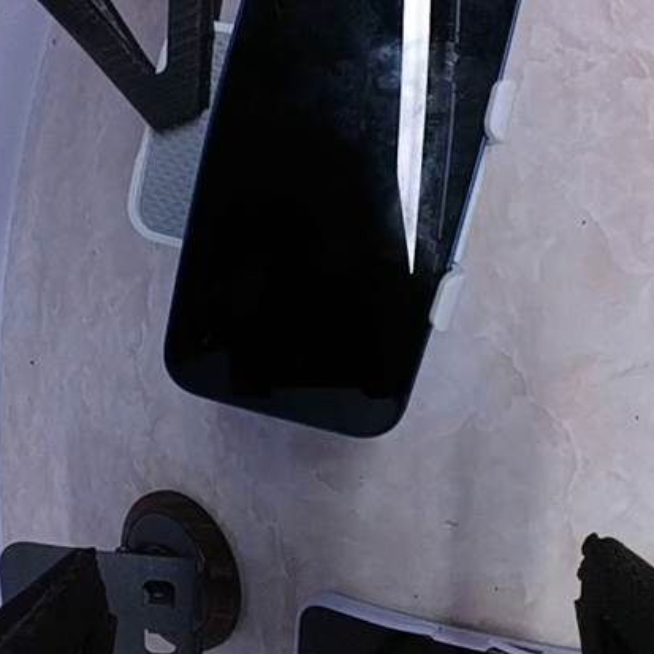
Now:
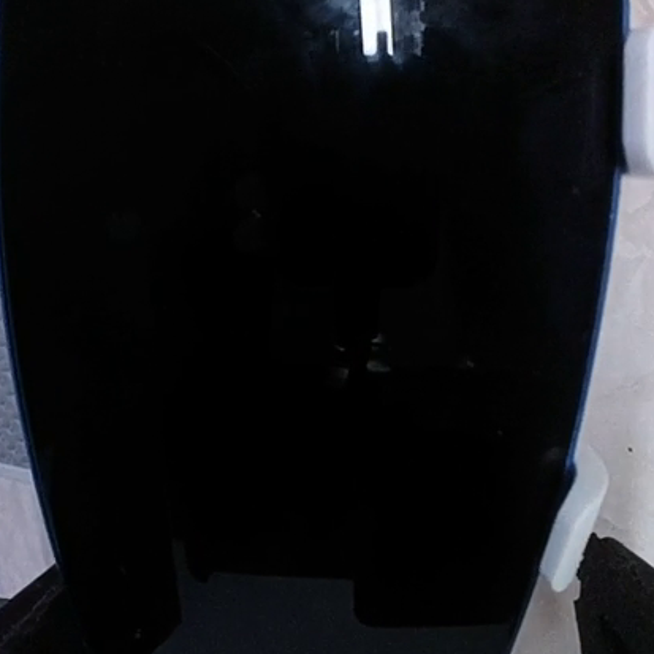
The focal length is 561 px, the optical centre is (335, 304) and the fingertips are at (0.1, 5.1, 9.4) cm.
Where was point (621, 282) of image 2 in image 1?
[636, 292]
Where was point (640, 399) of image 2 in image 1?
[646, 379]
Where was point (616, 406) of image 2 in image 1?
[628, 383]
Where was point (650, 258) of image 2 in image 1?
out of view
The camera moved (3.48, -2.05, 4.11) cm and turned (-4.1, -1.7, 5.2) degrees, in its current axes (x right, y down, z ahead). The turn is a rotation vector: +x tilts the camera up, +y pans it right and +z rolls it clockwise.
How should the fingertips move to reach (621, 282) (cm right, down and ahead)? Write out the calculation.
In image 1: (636, 292)
Lens distortion: large, but it has little effect on this depth
Corrected for the turn = (636, 292) rotated by (4.1, 1.7, -5.2) degrees = (655, 223)
Disparity in y = 223 - 282 = -59 px
Pixels from centre = 223 - 304 = -81 px
Depth = (focal length × move down - pixels from centre × move ahead) / disparity = (561 × (-2.05) - (-81) × 4.11) / (-59) = (-1150.05 - (-332.91)) / (-59) = -817.14 / (-59) = 13.8 cm
Right of the camera ≈ 7.7 cm
Down from the camera ≈ -0.6 cm
From the fingertips = (right, down, depth) - fingertips = (7.7, -0.6, 13.8) - (0.1, 5.1, 9.4) = (7.6, -5.7, 4.4) cm
If I closed now, would that point be between the fingertips? no
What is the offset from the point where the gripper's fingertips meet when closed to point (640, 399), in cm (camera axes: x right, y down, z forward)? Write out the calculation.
In image 1: (646, 379)
Lens distortion: large, but it has little effect on this depth
Corrected for the turn = (646, 379) rotated by (4.1, 1.7, -5.2) degrees = (670, 310)
Disparity in y = 310 - 399 = -89 px
Pixels from centre = 310 - 304 = 6 px
Depth = (focal length × move down - pixels from centre × move ahead) / disparity = (561 × (-2.05) - 6 × 4.11) / (-89) = (-1150.05 - 24.66) / (-89) = -1174.71 / (-89) = 13.2 cm
Right of the camera ≈ 8.1 cm
Down from the camera ≈ 2.5 cm
From the fingertips = (right, down, depth) - fingertips = (8.1, 2.5, 13.2) - (0.1, 5.1, 9.4) = (8.0, -2.6, 3.8) cm
If I closed now, would that point be between the fingertips? no
